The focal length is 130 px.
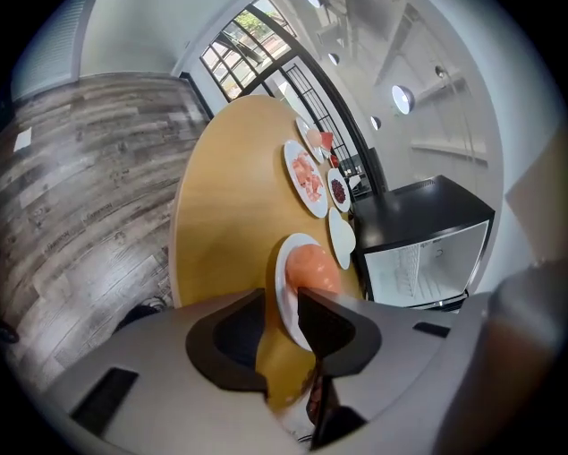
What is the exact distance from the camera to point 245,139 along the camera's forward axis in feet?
0.433

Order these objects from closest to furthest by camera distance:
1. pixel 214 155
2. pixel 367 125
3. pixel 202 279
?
pixel 202 279, pixel 214 155, pixel 367 125

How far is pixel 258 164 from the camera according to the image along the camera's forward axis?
14.0 cm

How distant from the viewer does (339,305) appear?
0.216 feet

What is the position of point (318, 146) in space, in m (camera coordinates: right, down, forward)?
(0.099, -0.226, 0.339)

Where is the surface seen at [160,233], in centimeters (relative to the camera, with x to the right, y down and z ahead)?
(-62.1, 3.3, 54.0)

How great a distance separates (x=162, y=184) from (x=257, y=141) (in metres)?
0.780

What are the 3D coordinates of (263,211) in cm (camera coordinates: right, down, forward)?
(-2.0, -1.5, 13.1)

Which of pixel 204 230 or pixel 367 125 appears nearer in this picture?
pixel 204 230

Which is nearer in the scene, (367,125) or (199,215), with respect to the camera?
(199,215)

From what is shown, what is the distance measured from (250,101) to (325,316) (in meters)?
0.271

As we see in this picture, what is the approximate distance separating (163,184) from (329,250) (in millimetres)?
870

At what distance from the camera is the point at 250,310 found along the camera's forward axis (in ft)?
0.252

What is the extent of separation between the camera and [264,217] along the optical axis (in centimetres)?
13.1

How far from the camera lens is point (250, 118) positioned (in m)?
0.149

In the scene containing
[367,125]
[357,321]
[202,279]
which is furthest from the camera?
[367,125]

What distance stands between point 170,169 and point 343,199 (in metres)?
0.920

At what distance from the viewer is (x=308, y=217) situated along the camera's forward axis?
0.208 meters

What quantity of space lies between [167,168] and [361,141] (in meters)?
1.214

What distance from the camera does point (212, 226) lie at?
0.283 ft

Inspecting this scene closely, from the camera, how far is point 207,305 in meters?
0.066

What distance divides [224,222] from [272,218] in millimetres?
55

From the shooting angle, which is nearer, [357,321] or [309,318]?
[357,321]
